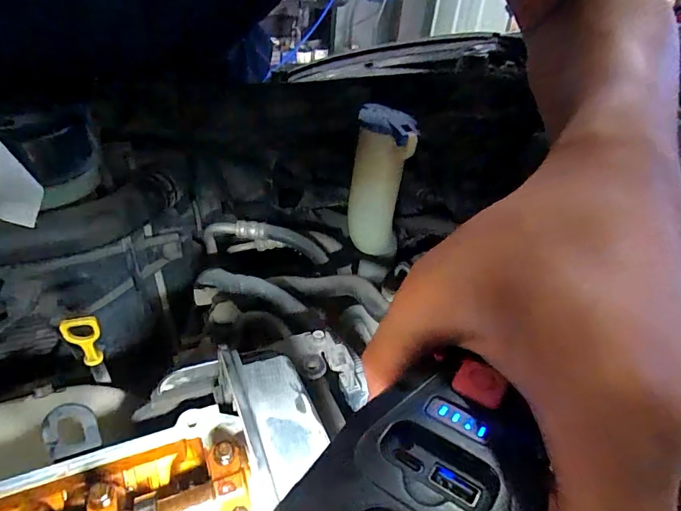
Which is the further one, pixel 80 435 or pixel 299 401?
pixel 80 435

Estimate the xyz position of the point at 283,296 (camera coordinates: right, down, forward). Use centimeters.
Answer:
(-5.6, 4.1, 42.3)

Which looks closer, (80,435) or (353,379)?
(80,435)

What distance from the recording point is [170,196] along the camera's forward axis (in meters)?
0.471

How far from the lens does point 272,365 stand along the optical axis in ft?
0.900

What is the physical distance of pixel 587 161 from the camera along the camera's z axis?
156mm

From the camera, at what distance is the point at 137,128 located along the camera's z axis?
1.587ft

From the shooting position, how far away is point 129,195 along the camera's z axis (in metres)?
0.419

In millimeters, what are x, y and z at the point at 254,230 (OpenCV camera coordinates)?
(-98, -28, 485)

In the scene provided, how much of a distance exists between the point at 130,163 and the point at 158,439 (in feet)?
1.030

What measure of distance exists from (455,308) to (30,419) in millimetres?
385

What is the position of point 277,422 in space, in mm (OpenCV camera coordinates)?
(-35, 94, 238)

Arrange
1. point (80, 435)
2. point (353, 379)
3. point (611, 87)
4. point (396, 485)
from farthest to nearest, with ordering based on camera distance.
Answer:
point (353, 379) > point (80, 435) > point (611, 87) > point (396, 485)

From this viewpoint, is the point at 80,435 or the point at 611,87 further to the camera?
the point at 80,435

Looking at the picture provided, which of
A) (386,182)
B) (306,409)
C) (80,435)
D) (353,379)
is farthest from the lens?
(386,182)

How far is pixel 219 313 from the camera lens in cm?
40.7

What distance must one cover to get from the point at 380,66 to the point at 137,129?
0.937 feet

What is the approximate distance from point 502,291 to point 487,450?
1.83 inches

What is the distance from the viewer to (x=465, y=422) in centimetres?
12.7

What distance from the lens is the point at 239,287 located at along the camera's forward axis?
44.0 cm

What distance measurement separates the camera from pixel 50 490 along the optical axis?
0.268 m

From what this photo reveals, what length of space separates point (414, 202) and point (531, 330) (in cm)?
36.2

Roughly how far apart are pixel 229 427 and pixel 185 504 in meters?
0.055
